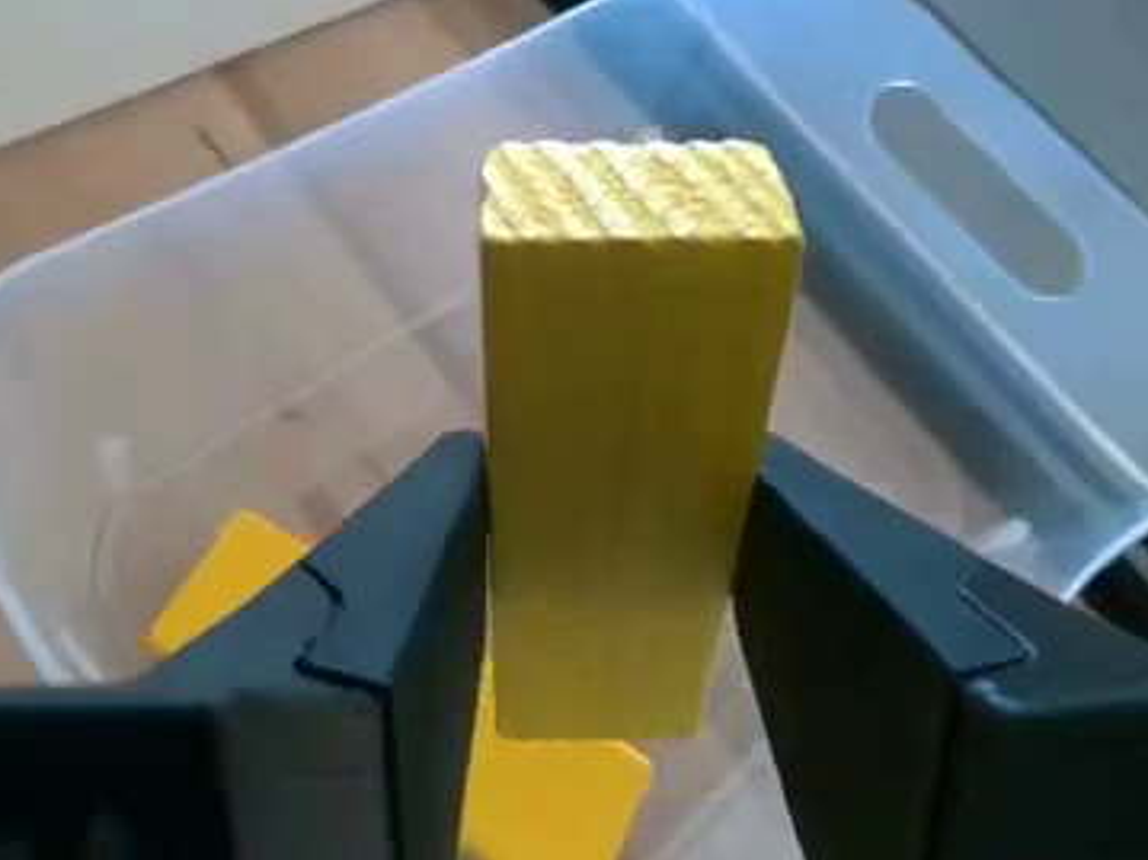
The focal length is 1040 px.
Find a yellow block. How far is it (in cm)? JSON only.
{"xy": [641, 238], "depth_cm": 7.4}
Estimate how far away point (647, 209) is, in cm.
7.6
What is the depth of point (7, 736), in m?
0.035
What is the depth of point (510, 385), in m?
0.083
